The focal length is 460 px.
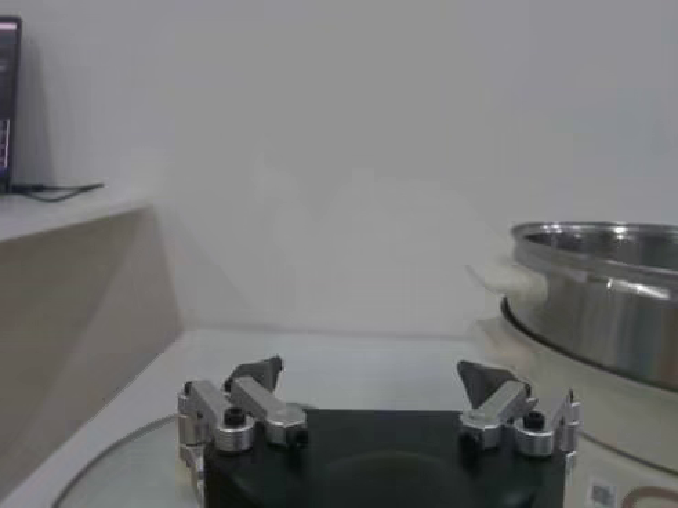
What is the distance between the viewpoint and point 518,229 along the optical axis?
0.430m

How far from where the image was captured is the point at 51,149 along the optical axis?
0.700 meters

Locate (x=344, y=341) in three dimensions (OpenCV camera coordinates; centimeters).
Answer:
(0.9, 13.6, 70.4)

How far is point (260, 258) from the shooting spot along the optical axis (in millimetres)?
707

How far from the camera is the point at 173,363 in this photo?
2.051 ft

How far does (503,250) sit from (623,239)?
21.4cm

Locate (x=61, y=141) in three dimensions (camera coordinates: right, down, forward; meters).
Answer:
(-0.419, -0.170, 0.696)

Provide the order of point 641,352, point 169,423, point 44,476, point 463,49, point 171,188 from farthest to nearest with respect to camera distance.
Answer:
1. point 171,188
2. point 463,49
3. point 169,423
4. point 44,476
5. point 641,352

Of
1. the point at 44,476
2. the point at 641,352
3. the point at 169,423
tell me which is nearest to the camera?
the point at 641,352

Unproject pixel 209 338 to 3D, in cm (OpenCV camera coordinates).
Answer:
(-19.9, 13.1, 70.5)

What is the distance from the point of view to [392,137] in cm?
64.9

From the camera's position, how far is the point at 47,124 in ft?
2.274

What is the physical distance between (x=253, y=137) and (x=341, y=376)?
361 mm

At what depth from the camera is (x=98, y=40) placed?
0.660 meters

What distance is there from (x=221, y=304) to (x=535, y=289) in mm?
527

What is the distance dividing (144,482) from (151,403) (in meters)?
0.134

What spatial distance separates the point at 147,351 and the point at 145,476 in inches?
14.94

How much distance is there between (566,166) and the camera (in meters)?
0.635

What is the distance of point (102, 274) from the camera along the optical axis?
73.6cm

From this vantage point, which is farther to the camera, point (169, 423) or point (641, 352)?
point (169, 423)

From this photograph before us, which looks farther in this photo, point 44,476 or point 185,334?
point 185,334

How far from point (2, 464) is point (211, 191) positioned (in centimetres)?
66.6
